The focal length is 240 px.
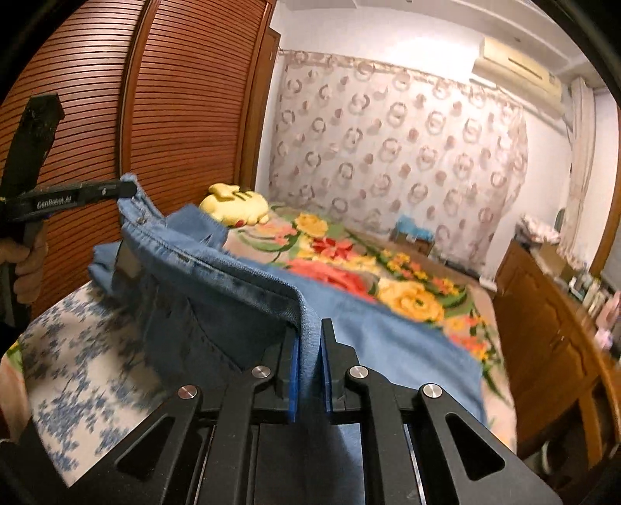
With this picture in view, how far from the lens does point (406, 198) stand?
5.968ft

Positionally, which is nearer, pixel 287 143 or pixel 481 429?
pixel 481 429

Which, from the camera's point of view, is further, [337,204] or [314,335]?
[337,204]

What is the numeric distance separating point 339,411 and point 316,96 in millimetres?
2191

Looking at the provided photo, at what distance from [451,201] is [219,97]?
1.75 meters

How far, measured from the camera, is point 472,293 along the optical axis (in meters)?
1.09

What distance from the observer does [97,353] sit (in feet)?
0.72

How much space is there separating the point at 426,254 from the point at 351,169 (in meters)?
0.89

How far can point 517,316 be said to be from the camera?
126.0 centimetres

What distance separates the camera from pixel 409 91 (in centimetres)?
143.9

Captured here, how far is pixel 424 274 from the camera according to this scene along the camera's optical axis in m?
1.11

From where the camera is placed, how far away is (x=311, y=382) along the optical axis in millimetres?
90

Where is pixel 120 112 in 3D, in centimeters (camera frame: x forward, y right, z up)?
(47.7, -55.3, 47.3)

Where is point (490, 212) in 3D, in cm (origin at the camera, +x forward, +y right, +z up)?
(156.5, 148.6, 46.6)

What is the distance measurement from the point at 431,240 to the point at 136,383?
1.88m

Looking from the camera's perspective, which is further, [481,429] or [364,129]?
[364,129]

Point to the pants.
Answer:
(216, 296)

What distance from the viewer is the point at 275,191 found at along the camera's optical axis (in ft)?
7.15
